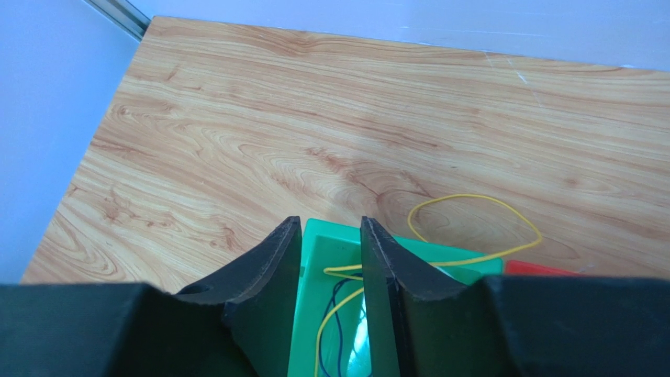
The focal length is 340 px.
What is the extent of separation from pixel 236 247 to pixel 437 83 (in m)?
0.247

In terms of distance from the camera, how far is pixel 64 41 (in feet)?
1.506

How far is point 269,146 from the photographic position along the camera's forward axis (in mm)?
353

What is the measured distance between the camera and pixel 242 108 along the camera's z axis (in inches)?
15.02

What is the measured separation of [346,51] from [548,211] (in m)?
0.238

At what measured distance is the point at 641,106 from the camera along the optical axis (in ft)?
0.791

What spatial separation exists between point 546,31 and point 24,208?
2.148 feet

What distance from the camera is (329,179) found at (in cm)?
31.8

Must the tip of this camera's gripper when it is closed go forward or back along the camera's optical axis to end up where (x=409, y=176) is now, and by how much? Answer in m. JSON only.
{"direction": "forward", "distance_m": 0.141}

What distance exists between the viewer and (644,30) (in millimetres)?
219

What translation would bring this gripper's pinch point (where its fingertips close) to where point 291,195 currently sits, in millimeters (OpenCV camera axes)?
(-37, -9, 179)

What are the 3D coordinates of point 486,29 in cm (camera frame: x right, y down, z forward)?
(12.5, -12.8, 27.0)

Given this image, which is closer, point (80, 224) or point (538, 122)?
point (538, 122)

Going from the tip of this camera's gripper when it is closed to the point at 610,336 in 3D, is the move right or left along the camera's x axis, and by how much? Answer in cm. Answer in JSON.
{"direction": "right", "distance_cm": 2.6}

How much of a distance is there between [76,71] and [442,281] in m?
0.592

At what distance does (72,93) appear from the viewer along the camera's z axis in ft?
1.589

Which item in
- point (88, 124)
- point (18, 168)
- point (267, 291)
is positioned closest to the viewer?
point (267, 291)

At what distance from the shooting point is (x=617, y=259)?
0.733ft

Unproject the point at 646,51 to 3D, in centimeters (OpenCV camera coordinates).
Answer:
(22.0, -9.5, 23.3)

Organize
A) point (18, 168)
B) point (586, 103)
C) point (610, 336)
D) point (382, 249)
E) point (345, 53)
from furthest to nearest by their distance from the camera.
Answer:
point (18, 168), point (345, 53), point (586, 103), point (382, 249), point (610, 336)

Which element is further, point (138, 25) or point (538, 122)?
point (138, 25)

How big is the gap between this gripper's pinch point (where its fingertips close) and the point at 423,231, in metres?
0.148

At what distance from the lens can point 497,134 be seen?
0.896ft

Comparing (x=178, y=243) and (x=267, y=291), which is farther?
(x=178, y=243)

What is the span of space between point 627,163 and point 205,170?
0.377 m

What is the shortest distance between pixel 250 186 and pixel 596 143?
0.298 meters

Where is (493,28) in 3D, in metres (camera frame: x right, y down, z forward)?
(0.129, -0.126, 0.266)
